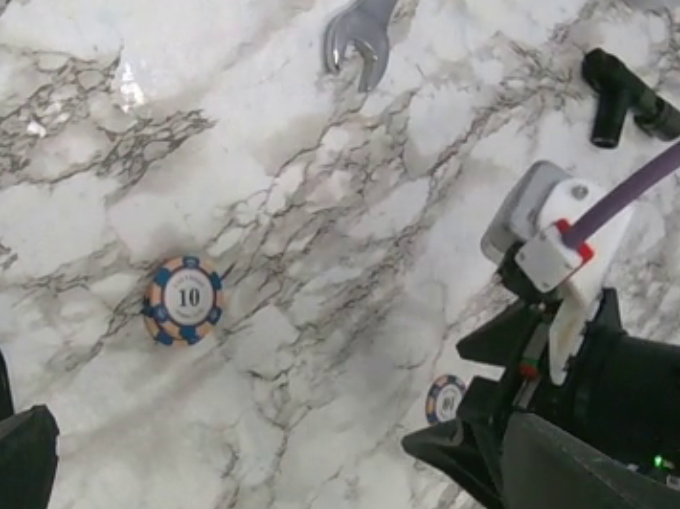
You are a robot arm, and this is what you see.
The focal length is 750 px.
Prompt: How far would I have to move to get from the spot at (169, 377) to the spot at (619, 14) in a straight line?
1) 72.3 cm
2) 49.0 cm
3) 106.7 cm
4) 157.5 cm
Response: 2

Prompt: Of the spot at (169, 377) and the spot at (619, 14), is the latter farther from the camera?
1) No
2) Yes
Response: 2

Prompt: Give me the range from the camera to the spot at (33, 222).
1) 22.4 cm
2) 33.1 cm
Response: 2

Prompt: Using depth, how far is the spot at (33, 222) from the spot at (50, 469)?
1) 32.1 cm
2) 21.0 cm
Response: 2

Prompt: Distance from camera: which is greater, the spot at (238, 111) or the spot at (546, 446)?
1) the spot at (238, 111)
2) the spot at (546, 446)
Response: 1

Prompt: From the camera, how far is the spot at (50, 469)?
1) 7.1 cm
2) 14.5 cm
Response: 2

